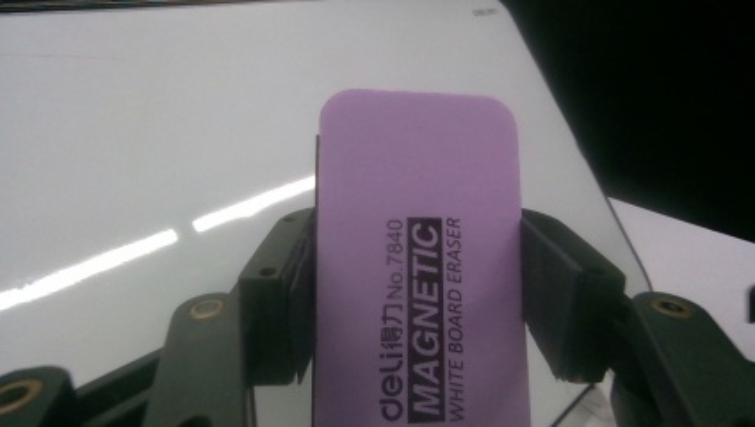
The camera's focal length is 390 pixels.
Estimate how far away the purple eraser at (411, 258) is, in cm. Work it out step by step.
Actual size ≈ 4.8 cm
Edge pixels: (317, 258), (519, 258)
Size in pixels = 519 - 317 = 202 px
Depth = focal length · actual size / size in pixels = 390 · 4.8 / 202 = 9.3 cm
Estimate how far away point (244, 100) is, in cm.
20.0
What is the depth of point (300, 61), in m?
0.22
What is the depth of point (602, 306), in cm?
7.1
